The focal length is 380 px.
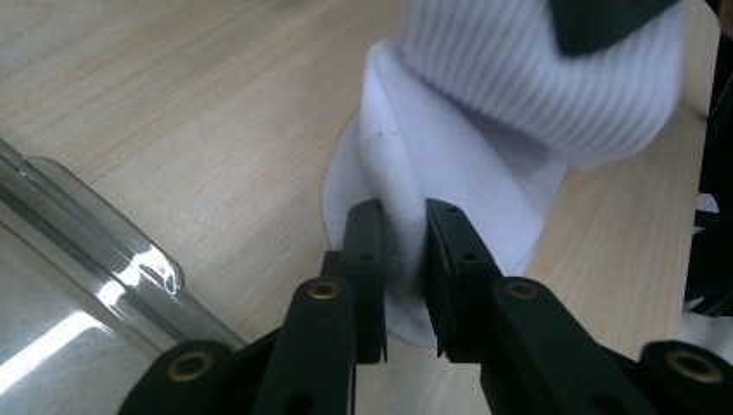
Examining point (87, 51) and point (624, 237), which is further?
point (624, 237)

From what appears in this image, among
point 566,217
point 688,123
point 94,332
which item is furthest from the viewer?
point 688,123

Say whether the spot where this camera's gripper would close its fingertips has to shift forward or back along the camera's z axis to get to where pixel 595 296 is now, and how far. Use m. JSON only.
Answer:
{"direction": "forward", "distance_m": 0.031}

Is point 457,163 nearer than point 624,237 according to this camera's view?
Yes

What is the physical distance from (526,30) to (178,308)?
0.109 meters

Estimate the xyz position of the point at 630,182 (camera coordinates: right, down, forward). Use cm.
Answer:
(12.9, -1.3, 18.3)

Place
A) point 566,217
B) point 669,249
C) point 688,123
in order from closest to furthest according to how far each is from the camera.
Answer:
1. point 566,217
2. point 669,249
3. point 688,123

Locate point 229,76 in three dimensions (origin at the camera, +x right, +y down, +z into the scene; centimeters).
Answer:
(-4.3, -4.1, 11.6)

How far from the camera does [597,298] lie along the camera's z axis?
5.72 inches

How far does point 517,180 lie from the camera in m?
0.137

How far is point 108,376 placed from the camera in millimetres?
77

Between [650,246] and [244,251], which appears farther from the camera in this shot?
[650,246]

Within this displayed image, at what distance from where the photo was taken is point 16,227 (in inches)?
3.10

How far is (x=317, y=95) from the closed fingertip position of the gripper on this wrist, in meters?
0.054

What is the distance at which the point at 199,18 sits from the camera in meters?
0.119

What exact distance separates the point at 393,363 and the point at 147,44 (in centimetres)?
11.6

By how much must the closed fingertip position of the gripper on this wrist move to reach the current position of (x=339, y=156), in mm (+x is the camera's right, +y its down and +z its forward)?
(-18, -23, 4)

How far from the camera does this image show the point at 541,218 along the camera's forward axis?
0.474 feet

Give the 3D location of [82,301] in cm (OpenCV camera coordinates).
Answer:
(-6.1, 2.0, 8.0)

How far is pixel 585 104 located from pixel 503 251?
0.164 ft

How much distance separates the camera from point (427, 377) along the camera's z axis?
106mm

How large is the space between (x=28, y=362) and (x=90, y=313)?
1.2 cm

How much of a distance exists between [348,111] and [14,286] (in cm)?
9.8

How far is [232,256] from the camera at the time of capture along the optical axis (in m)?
0.097

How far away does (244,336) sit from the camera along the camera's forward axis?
9.1cm

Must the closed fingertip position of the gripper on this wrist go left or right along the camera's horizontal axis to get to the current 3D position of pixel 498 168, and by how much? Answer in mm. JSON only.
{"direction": "right", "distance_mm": 36}
